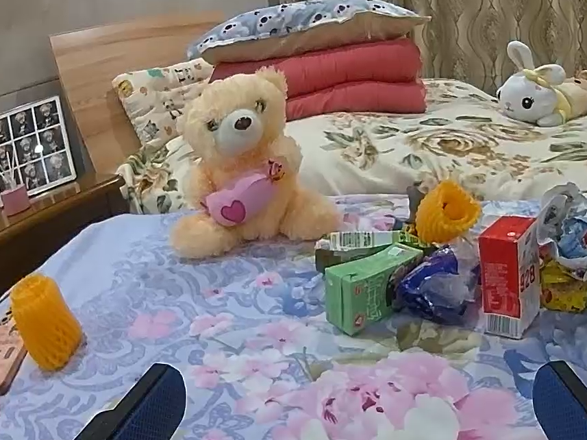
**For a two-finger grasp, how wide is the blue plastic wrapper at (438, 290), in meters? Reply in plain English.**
Just about 0.051 m.

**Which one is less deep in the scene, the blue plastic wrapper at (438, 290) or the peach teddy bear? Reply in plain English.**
the blue plastic wrapper

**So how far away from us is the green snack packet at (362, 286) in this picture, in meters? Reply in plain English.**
0.320 m or so.

